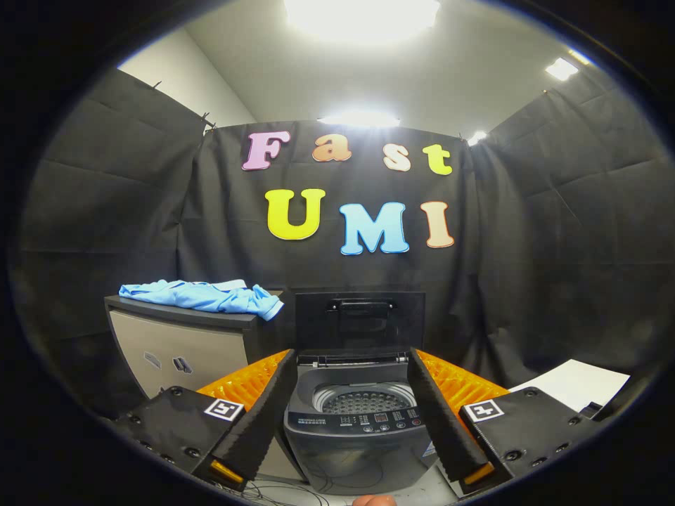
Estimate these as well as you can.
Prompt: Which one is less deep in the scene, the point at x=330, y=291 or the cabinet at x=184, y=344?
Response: The cabinet at x=184, y=344

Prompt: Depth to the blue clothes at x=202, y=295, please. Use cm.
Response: Approx. 36.1 cm

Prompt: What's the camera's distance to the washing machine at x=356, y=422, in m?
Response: Approx. 0.338 m

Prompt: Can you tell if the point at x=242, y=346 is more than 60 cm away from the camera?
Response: No

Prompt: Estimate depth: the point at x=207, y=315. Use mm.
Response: Approx. 330 mm

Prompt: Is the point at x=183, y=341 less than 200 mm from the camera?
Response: No

